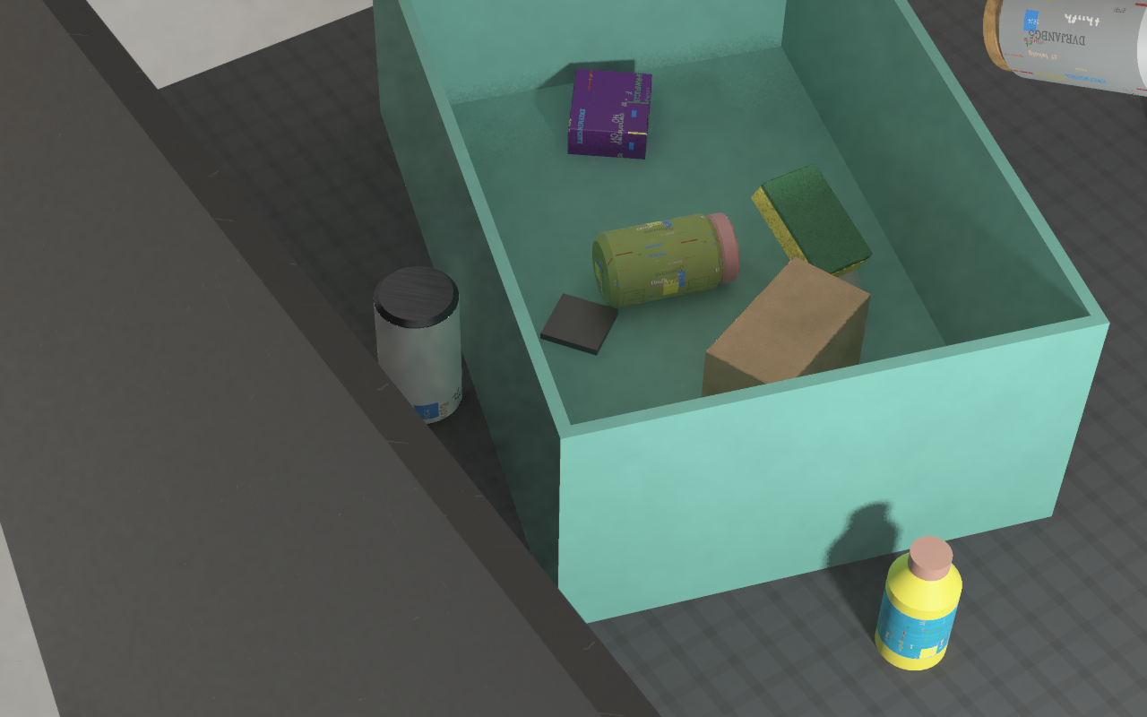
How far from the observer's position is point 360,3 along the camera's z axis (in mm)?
3459

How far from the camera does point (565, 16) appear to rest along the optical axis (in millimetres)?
1896

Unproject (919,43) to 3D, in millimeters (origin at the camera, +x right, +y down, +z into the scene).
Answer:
(277, -252, 1666)

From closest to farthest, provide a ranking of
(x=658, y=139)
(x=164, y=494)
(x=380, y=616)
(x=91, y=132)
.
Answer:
(x=380, y=616) → (x=91, y=132) → (x=164, y=494) → (x=658, y=139)

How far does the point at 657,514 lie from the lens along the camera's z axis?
1474 millimetres

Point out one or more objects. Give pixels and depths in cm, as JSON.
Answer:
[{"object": "can", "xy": [420, 339], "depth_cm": 159.6}, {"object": "bottle", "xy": [918, 606], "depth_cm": 147.0}]

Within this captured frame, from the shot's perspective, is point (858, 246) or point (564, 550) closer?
point (564, 550)

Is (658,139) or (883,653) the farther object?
(658,139)

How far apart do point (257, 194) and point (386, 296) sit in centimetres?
30.1

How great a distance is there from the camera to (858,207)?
6.068 ft

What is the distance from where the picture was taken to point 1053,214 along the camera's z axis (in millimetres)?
1852

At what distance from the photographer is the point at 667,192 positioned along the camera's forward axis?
1.859 meters

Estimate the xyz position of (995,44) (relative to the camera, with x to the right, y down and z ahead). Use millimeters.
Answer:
(317, -236, 1568)

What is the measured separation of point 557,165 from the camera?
1.880 m

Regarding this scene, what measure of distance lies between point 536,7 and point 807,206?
0.337m

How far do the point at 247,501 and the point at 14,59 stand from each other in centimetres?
30.2

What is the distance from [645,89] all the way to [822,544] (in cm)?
53.0

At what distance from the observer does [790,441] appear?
145.6cm
